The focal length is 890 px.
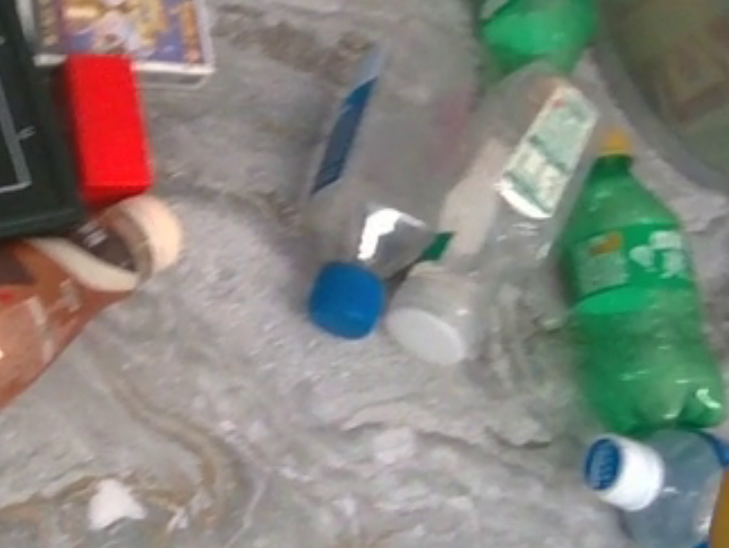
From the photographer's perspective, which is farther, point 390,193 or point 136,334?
point 390,193

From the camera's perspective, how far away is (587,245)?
476 millimetres

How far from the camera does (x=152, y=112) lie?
1.308 ft

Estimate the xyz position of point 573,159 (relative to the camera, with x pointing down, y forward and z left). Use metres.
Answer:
(-0.057, 0.448, -0.101)

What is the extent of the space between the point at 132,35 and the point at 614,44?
324 mm

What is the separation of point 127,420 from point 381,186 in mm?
146

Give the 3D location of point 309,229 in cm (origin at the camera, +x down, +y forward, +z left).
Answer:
(-2.1, 41.1, 2.6)

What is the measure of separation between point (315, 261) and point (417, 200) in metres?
0.059

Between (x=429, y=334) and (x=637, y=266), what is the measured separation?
12.4cm

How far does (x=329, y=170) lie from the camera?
0.401 meters

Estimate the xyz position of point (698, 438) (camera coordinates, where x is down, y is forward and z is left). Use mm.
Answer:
(76, 449, -155)

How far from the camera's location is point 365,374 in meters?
0.419

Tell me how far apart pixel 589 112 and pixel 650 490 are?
0.599 ft

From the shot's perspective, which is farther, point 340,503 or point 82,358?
point 340,503

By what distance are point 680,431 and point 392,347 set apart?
14.4 cm

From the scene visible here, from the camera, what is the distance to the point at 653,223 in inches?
18.36

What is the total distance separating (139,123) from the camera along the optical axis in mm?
359

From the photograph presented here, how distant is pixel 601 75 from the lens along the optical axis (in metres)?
0.583

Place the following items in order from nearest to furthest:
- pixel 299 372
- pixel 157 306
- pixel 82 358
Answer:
pixel 82 358 < pixel 157 306 < pixel 299 372

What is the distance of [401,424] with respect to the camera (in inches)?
16.60

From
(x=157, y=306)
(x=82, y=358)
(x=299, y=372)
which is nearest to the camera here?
(x=82, y=358)

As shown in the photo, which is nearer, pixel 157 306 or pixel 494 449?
pixel 157 306

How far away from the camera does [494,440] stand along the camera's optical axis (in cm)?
44.8
